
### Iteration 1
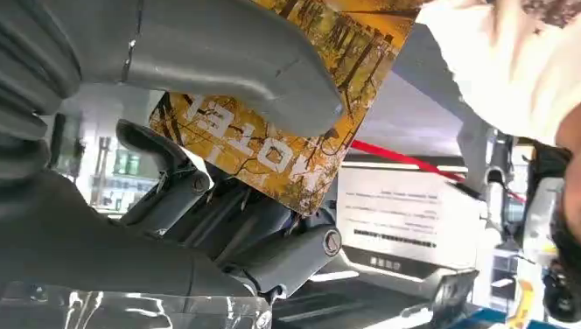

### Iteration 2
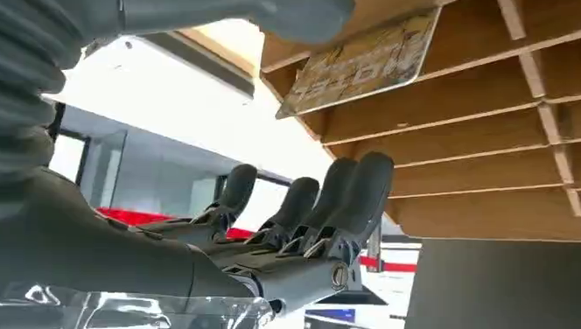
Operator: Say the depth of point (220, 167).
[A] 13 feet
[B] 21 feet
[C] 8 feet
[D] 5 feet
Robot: A
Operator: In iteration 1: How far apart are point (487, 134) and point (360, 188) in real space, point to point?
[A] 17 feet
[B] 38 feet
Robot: A
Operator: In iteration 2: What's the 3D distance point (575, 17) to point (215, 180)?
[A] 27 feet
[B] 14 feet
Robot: B
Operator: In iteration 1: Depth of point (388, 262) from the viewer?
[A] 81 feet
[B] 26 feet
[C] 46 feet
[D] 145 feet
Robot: B
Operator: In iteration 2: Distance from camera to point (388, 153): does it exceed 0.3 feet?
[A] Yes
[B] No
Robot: A
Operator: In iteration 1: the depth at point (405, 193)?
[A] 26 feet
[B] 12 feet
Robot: A
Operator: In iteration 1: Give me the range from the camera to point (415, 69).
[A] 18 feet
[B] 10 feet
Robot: B
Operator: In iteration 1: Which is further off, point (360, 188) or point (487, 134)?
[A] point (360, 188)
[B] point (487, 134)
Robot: A
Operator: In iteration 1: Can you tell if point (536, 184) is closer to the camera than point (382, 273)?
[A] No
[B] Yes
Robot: B
